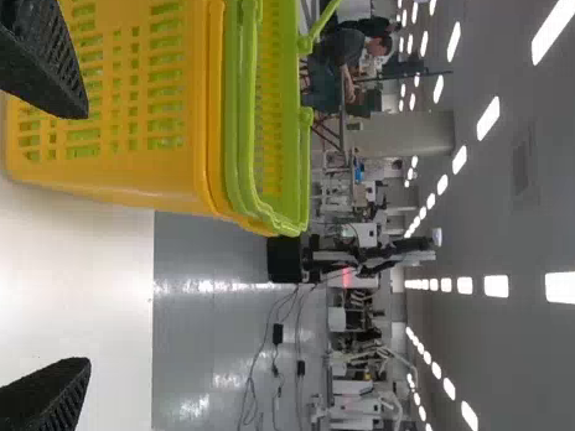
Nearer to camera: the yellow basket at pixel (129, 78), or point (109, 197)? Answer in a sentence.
Between the yellow basket at pixel (129, 78) and point (109, 197), the one that comes first in depth is the yellow basket at pixel (129, 78).
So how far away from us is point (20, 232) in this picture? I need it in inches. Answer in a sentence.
The z-distance from the camera to point (20, 232) is 16.1 in.
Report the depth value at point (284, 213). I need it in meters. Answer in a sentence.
The depth of point (284, 213) is 0.547 m.
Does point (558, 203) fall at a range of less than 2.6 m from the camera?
No.
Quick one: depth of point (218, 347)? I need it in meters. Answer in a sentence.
The estimated depth of point (218, 347) from the camera is 3.085 m.
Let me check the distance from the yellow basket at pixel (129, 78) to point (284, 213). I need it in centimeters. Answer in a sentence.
Point (284, 213) lies at a distance from the yellow basket at pixel (129, 78) of about 24.6 cm.
